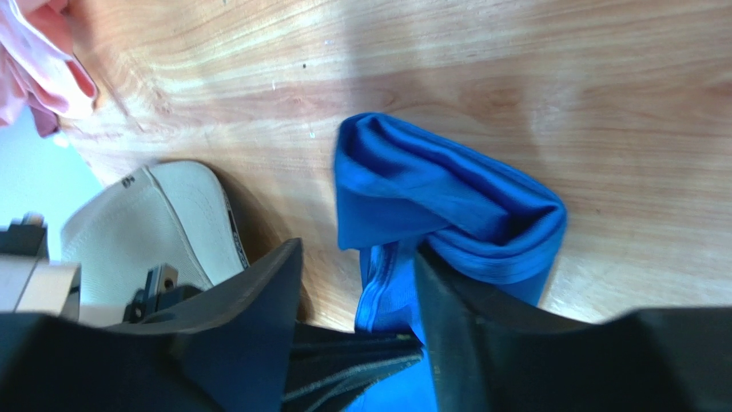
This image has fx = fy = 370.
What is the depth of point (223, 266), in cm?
25.2
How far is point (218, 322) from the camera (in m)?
0.07
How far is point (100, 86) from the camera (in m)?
0.31
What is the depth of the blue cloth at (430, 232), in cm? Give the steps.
Actual span ≈ 7.0 cm
Edges: (337, 216), (554, 255)
Span in pixels = √((554 - 337)² + (255 - 216)²) = 220 px
Depth = focal length · actual span / span in pixels = 370 · 7.0 / 220 = 11.8 cm
